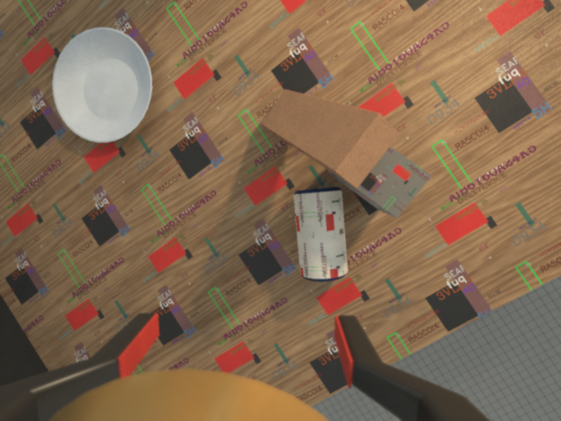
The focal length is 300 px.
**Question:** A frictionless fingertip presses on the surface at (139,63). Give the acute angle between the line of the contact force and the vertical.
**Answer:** 32 deg

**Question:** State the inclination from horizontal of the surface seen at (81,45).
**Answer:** 33 deg

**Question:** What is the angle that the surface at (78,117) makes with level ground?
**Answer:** 33 deg

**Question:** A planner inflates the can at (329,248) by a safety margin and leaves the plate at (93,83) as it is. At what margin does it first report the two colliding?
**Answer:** 10.2 inches

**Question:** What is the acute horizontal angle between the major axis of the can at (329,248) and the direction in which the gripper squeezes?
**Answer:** 85 deg

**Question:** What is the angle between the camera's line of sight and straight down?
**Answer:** 10 deg

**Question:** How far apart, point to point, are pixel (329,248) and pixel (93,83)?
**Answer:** 18.1 inches

